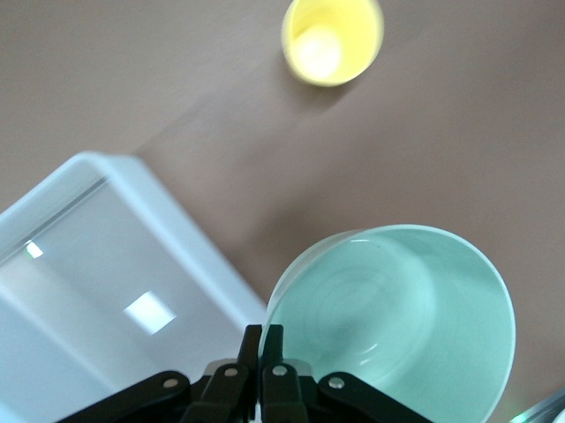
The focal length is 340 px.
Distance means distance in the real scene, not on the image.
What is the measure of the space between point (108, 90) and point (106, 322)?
0.27m

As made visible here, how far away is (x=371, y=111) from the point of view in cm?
36.8

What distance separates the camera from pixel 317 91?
14.11 inches

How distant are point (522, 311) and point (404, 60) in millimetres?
362

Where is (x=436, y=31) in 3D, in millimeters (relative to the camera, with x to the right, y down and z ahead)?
(157, -192, 352)

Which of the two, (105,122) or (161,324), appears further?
(161,324)

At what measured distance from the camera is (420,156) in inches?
15.18

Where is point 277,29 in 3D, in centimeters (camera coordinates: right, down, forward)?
(-0.8, -18.6, 34.0)

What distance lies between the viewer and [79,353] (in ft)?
1.36

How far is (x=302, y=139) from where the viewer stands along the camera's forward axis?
370mm

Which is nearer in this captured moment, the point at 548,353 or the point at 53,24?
the point at 53,24

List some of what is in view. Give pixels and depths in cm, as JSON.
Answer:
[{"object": "bowl", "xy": [397, 317], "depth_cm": 19.8}]

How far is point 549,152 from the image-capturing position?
1.303ft

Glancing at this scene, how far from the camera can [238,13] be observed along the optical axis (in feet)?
1.09

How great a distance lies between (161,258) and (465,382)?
32.1cm

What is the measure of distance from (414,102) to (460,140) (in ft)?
0.23

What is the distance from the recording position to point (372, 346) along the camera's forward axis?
202 millimetres

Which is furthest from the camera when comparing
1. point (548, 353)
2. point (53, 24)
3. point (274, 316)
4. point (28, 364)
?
point (548, 353)
